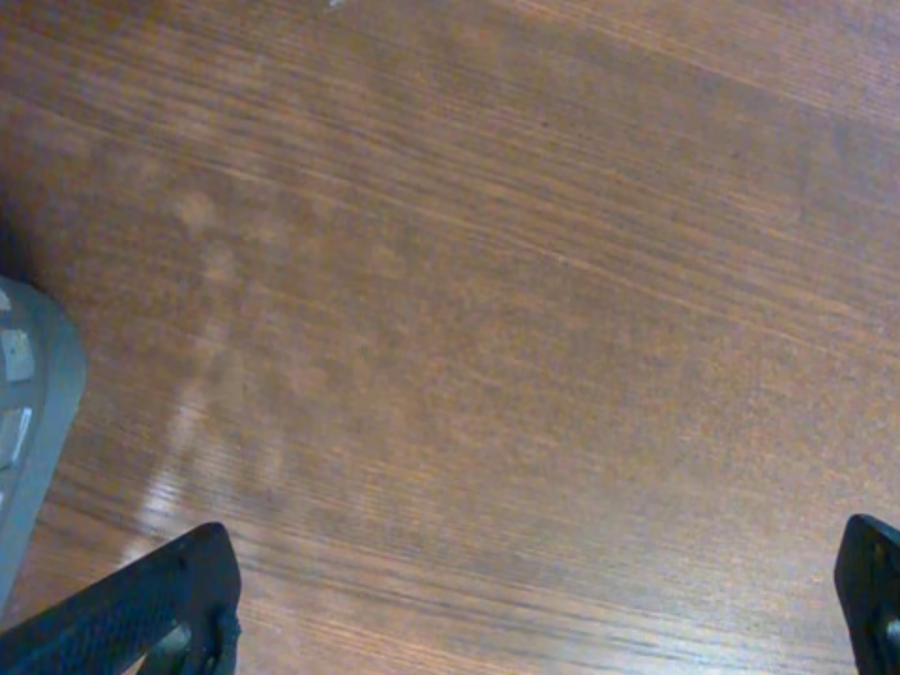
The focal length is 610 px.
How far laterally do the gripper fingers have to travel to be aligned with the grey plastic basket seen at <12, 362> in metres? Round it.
Left by 0.18m
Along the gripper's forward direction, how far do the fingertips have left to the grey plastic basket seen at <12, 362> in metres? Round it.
~0.11m
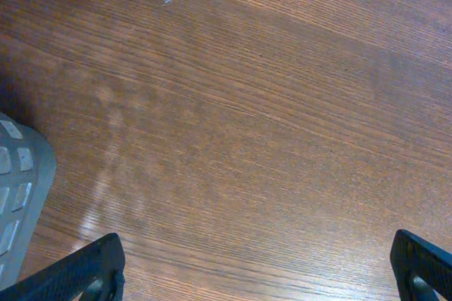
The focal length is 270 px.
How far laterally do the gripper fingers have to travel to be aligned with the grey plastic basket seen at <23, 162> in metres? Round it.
Left by 0.18m
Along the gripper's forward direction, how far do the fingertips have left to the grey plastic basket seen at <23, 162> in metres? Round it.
~0.11m
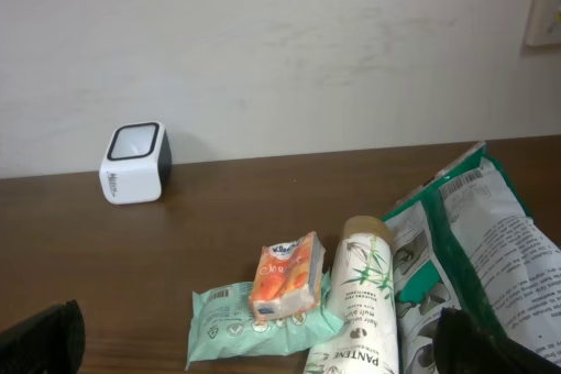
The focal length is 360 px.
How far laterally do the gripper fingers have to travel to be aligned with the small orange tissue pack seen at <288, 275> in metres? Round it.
Right by 0.03m
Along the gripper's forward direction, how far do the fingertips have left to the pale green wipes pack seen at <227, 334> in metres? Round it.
~0.13m
